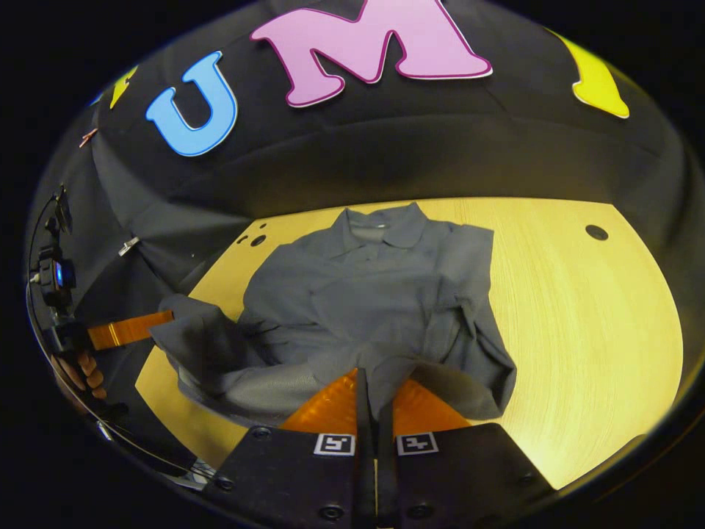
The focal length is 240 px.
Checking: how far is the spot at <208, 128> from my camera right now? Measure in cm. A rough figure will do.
40
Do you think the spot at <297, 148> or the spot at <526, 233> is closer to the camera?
spot at <526, 233>
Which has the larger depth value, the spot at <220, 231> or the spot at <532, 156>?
spot at <220, 231>
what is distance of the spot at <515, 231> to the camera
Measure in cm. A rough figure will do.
36
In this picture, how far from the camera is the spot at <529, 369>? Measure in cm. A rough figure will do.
19
